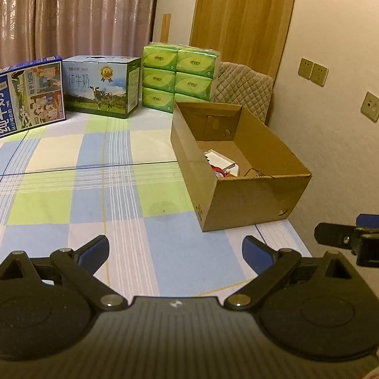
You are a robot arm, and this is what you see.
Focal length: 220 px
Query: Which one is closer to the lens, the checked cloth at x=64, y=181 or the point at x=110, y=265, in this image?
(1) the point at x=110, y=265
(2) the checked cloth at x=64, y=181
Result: (1) the point at x=110, y=265
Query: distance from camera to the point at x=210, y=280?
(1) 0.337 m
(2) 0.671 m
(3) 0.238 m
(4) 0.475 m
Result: (1) 0.337 m
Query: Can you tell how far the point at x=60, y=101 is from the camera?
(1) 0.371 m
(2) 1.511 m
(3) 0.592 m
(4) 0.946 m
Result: (3) 0.592 m
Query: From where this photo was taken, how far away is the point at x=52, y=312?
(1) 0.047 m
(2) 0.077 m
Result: (1) 0.047 m
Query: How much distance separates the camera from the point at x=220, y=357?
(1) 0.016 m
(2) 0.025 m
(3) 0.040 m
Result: (3) 0.040 m
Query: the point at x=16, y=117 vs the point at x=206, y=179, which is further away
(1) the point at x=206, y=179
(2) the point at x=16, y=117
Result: (2) the point at x=16, y=117
